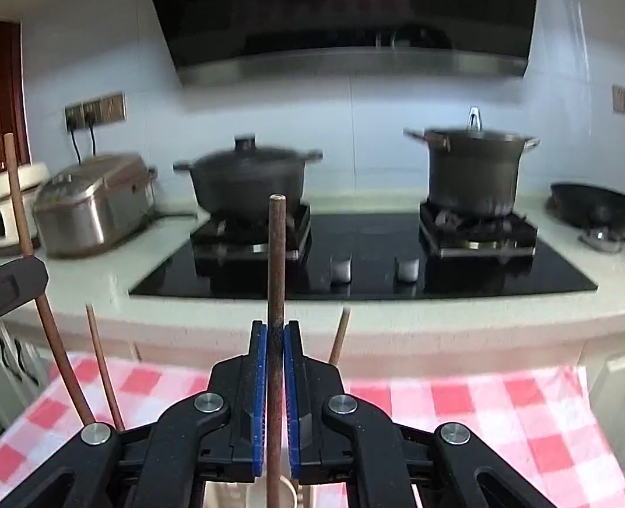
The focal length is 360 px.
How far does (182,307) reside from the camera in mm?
511

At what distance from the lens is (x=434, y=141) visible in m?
0.611

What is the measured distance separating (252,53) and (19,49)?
995mm

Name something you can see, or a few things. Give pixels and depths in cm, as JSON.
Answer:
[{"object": "red-and-white checked tablecloth", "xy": [506, 419], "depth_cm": 38.0}, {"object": "rice cooker", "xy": [91, 203], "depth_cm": 68.0}, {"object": "black hob", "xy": [364, 261], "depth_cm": 63.2}]

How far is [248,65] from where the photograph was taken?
780mm

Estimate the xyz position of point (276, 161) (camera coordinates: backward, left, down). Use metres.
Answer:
(-0.627, 0.062, -0.164)

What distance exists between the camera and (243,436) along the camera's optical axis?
0.071 meters

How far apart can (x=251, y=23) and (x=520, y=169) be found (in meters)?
0.827

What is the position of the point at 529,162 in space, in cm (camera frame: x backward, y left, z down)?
(-90.3, -64.8, -26.1)

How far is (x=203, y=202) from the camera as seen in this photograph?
0.679 meters

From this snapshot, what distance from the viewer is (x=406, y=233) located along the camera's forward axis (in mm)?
758

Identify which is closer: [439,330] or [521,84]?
[439,330]

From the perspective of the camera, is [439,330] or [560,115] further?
[560,115]

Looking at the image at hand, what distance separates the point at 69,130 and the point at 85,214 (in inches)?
21.35

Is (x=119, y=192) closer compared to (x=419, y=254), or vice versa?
(x=419, y=254)

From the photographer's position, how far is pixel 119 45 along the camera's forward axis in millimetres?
857

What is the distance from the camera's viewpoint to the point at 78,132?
966mm

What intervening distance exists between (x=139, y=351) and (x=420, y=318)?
0.432 m
